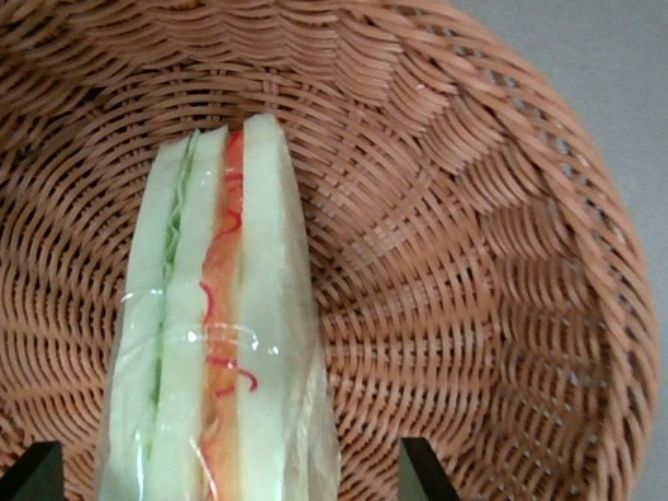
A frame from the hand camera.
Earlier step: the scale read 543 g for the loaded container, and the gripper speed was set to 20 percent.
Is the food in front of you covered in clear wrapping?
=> Yes, it is covered in clear plastic wrapping.
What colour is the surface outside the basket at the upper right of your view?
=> The surface there is grey.
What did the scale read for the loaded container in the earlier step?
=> 543 g
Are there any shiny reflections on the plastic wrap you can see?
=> Yes, small bright glints of light show on the plastic wrap.
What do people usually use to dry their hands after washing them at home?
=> A towel
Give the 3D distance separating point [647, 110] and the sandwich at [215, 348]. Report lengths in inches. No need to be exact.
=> A straight line from point [647, 110] to the sandwich at [215, 348] would be 7 inches long.
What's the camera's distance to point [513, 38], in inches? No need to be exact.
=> From the viewpoint of this photo, point [513, 38] is 8 inches away.
